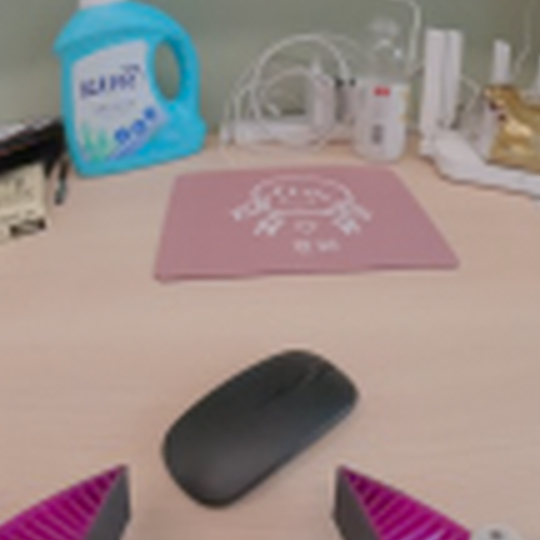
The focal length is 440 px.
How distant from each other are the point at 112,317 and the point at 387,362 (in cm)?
19.5

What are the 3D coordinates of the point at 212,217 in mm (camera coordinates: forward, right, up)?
(420, -55, 52)

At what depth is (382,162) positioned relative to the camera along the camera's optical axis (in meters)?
0.531

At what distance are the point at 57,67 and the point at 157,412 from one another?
55.9 centimetres

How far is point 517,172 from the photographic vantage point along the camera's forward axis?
46.9 centimetres

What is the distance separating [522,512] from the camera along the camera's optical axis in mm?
177

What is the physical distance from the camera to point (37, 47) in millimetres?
525

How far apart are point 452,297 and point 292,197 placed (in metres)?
0.201

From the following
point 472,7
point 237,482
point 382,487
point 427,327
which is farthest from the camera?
point 472,7

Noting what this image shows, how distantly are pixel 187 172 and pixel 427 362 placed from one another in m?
0.363

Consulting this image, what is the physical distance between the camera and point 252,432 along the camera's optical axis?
0.205 metres

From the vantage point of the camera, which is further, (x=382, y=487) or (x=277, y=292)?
(x=277, y=292)

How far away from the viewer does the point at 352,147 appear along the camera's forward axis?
580mm

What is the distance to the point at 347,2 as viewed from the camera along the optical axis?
21.01 inches

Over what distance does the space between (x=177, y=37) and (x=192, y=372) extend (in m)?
0.417

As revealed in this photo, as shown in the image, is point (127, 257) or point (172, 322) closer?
point (172, 322)

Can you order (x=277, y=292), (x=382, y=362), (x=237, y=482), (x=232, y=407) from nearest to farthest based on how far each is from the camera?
(x=237, y=482)
(x=232, y=407)
(x=382, y=362)
(x=277, y=292)

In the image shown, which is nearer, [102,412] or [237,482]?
[237,482]

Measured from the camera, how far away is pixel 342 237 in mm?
389

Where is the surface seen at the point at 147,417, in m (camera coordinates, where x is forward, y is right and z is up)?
(0.234, -0.070, -0.084)

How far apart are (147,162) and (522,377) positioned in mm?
473

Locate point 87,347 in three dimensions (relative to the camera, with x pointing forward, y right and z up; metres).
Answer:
(0.280, -0.125, -0.052)

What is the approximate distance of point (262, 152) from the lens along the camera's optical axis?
1.832 feet
